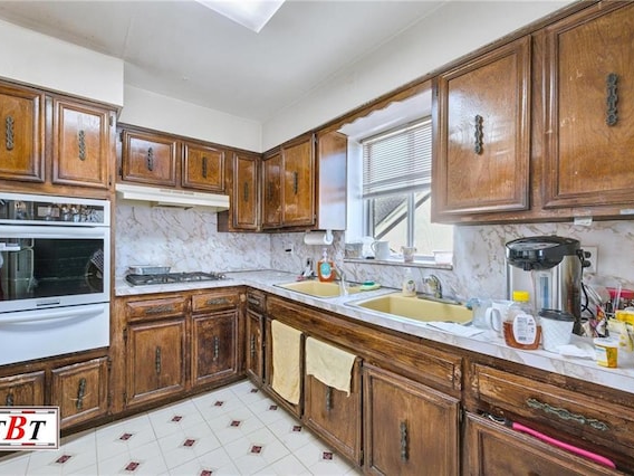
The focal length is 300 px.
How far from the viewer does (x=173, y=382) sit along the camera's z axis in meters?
2.32

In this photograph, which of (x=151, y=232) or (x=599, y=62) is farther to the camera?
(x=151, y=232)

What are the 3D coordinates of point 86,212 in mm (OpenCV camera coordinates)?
(-1541, -167, 1962)

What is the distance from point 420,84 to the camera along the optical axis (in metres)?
1.74

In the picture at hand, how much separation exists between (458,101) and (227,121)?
2.26 meters

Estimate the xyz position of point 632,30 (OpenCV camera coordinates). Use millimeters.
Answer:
(1080, -711, 1062)

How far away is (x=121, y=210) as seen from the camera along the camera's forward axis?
8.70 ft

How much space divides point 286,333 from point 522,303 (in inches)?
58.0

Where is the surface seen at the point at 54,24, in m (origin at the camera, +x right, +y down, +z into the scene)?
(-1.57, -1.28, 1.75)

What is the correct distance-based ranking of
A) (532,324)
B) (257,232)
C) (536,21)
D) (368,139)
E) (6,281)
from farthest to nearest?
(257,232) > (368,139) > (6,281) > (536,21) > (532,324)

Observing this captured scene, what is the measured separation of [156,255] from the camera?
2.84 meters

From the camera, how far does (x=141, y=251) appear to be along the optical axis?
9.04ft

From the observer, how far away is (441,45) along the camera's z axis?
5.30 ft

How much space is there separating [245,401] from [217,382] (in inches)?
12.6

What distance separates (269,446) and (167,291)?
1.29 m

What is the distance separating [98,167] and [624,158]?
9.03 feet

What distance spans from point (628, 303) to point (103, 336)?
9.25ft

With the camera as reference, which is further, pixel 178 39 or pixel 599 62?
pixel 178 39

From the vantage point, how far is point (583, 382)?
37.1 inches

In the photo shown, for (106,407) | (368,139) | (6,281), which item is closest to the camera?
(6,281)

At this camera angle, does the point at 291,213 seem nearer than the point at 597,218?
No

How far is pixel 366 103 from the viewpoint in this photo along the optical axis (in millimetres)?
2047

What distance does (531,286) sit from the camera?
1463 millimetres
